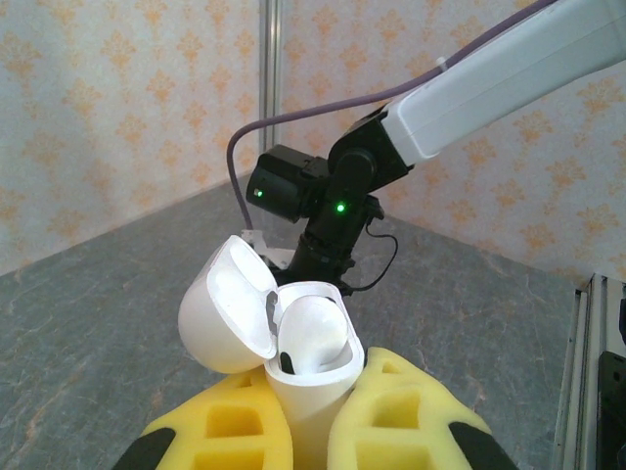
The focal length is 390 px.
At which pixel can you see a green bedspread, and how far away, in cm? not in frame
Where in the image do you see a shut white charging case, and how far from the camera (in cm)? can't see any shut white charging case
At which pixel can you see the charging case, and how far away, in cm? x=306, y=405, 7.5 centimeters
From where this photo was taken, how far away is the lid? 7.5 centimeters
